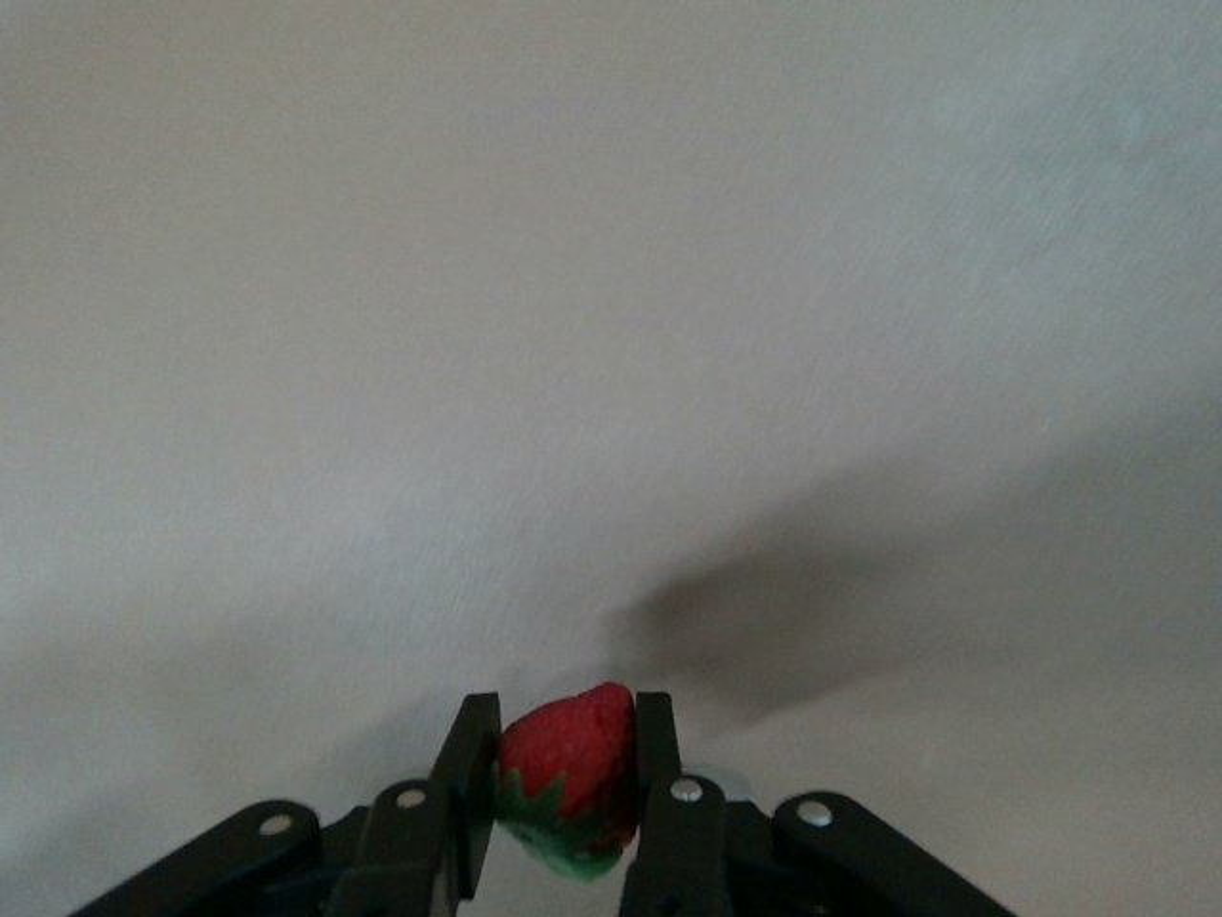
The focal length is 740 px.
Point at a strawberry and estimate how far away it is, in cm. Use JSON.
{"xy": [566, 759], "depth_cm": 13.4}
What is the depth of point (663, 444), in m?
0.177
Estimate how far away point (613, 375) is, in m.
0.178
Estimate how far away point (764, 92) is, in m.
0.163
